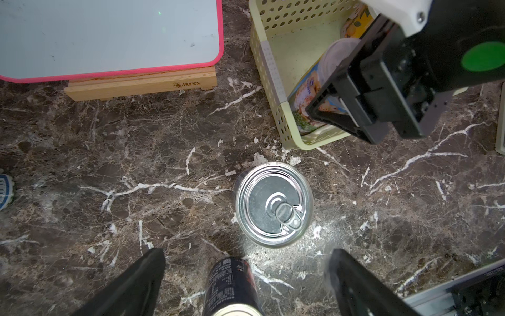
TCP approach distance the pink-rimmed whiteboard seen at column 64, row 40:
15.9 centimeters
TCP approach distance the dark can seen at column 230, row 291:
5.1 centimeters
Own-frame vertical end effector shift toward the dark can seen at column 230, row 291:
Down
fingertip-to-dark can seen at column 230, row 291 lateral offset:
1.8 centimeters left
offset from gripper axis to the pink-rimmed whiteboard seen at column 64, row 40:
19.5 centimeters left, 10.8 centimeters up
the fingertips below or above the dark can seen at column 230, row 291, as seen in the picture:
Above
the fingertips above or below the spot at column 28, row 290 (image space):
Above
